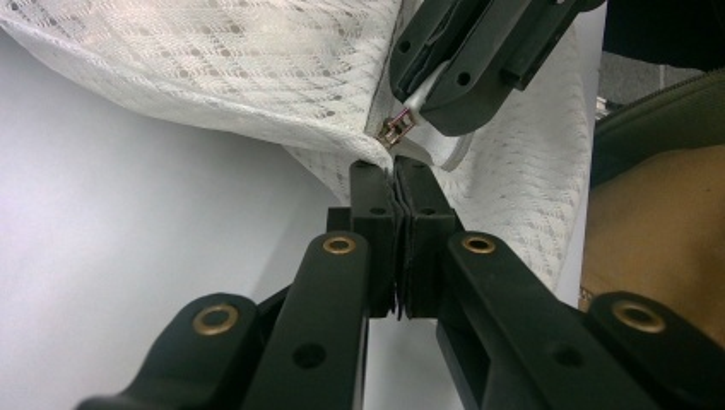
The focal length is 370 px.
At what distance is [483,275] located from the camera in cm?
6.6

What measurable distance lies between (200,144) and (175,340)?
0.111 meters

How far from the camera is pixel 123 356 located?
112 mm

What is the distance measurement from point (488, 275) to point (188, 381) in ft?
0.162

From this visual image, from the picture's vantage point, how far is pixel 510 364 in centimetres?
5.2

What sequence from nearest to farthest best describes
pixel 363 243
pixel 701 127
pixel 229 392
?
pixel 229 392 < pixel 363 243 < pixel 701 127

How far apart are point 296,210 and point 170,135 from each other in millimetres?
60

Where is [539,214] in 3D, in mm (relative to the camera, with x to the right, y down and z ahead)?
(61, 3, 128)

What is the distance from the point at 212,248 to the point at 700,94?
0.321 m

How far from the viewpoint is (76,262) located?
12.2 centimetres

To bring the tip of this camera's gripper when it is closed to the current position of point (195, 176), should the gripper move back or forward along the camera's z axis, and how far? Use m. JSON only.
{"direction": "forward", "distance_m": 0.031}

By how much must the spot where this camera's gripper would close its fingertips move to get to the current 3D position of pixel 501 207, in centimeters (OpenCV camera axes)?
(4.2, -0.1, 2.7)

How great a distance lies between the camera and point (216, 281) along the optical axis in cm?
12.7

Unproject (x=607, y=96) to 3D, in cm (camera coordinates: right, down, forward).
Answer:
(79.5, -35.4, 119.5)

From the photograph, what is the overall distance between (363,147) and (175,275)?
0.255 ft

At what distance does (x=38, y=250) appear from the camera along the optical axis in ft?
0.398

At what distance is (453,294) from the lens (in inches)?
3.05

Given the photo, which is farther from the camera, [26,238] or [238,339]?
[26,238]

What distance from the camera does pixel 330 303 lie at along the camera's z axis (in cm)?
6.0

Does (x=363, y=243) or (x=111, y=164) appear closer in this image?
(x=363, y=243)

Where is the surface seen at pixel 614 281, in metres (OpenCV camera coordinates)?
(0.131, 0.039, 0.191)

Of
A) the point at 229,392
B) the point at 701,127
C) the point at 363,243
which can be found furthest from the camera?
the point at 701,127

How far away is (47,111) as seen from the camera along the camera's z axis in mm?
142

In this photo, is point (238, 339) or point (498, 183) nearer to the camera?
point (238, 339)

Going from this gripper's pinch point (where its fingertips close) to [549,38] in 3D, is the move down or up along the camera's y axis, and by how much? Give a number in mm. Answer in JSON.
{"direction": "up", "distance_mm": 42}

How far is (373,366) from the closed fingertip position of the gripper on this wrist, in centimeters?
5.4

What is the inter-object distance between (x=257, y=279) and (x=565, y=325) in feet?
0.330
